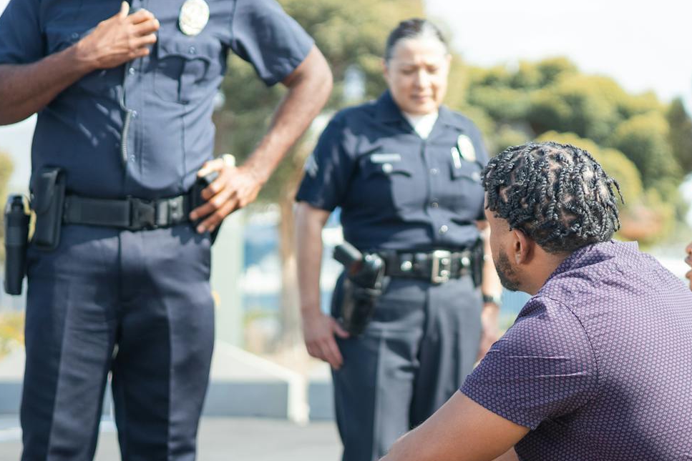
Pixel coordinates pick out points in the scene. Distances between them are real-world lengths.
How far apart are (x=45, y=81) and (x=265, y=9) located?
77cm

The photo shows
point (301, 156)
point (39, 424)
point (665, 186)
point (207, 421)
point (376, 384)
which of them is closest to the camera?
point (39, 424)

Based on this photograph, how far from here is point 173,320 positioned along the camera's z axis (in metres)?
3.67

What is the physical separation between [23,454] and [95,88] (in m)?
1.02

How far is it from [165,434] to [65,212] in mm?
676

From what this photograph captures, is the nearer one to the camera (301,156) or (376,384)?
(376,384)

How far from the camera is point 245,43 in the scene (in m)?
3.96

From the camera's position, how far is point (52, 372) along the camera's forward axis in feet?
11.7

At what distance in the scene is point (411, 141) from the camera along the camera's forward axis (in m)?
4.93

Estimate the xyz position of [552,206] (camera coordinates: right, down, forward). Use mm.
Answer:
(417, -49, 2592)

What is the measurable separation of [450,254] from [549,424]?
2404 mm

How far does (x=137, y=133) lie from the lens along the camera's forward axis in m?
3.68

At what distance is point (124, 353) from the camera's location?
3.71 meters

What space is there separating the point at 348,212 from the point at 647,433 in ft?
9.08

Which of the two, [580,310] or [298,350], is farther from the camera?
[298,350]

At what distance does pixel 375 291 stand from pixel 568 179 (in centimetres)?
216

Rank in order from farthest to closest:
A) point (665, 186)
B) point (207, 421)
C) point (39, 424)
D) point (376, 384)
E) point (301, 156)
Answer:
point (665, 186)
point (301, 156)
point (207, 421)
point (376, 384)
point (39, 424)

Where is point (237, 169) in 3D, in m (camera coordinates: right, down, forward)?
(-0.32, -0.18, 3.85)

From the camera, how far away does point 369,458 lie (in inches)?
181

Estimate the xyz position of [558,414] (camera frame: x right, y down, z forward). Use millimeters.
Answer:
(388, 337, 2356)

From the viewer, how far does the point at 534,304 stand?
2366 mm

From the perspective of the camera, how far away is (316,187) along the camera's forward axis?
4.94 m

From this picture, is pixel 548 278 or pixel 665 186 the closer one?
pixel 548 278
